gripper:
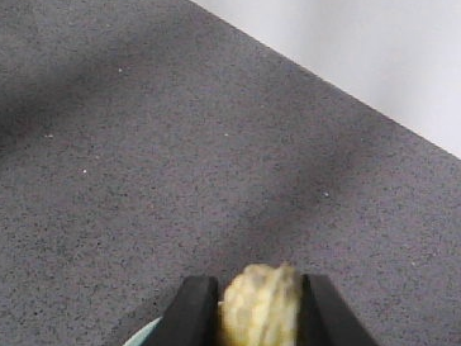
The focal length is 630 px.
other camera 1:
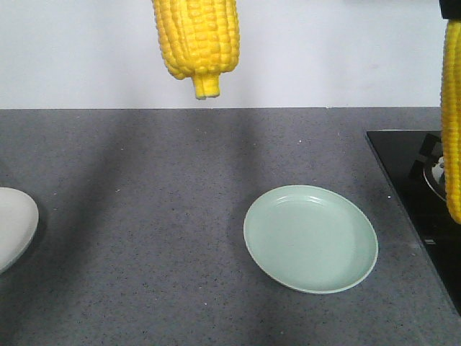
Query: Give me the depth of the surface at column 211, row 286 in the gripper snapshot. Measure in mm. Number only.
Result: 119
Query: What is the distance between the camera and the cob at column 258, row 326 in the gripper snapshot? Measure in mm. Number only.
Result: 105
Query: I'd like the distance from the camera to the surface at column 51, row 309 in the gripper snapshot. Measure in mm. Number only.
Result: 523
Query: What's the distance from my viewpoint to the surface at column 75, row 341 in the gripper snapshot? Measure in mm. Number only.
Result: 508
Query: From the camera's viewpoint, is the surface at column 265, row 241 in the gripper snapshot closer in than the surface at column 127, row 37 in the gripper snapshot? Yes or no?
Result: Yes
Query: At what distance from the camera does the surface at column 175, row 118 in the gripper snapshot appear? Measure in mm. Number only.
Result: 665
